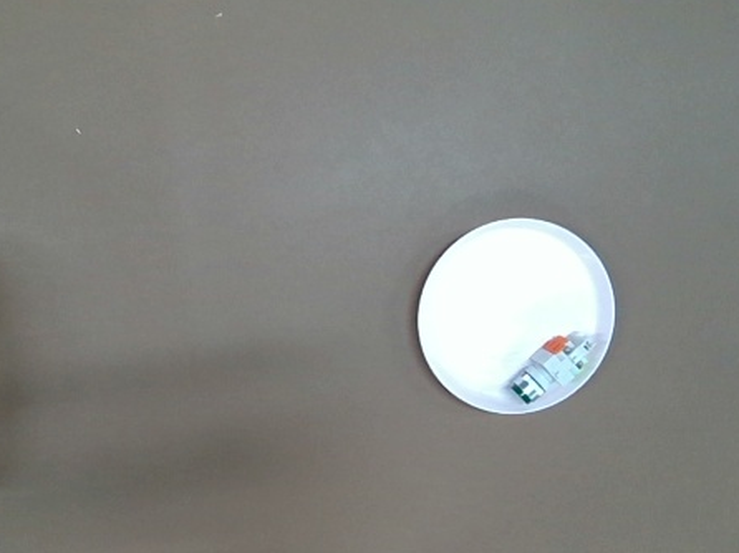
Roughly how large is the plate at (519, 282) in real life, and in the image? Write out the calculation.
Physical size: about 18.5 cm
Opposite edges: (418, 316), (613, 316)
Size in the image = 613 - 418 = 195 px
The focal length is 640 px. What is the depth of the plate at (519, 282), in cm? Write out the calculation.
Depth = focal length * physical size / size in the image = 640 * 18.5 / 195 = 60.7 cm
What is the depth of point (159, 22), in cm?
57.8
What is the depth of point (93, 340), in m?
0.625
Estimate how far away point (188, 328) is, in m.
0.622
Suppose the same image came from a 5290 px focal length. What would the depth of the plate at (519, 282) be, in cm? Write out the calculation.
Depth = focal length * physical size / size in the image = 5290 * 18.5 / 195 = 501.9 cm
